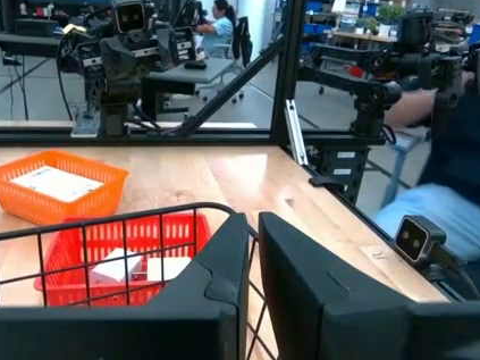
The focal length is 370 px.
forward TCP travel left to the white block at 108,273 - 196 mm.
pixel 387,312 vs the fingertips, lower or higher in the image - Lower.
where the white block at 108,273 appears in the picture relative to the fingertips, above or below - Below.
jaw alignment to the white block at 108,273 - Left 115 mm, then down 167 mm.
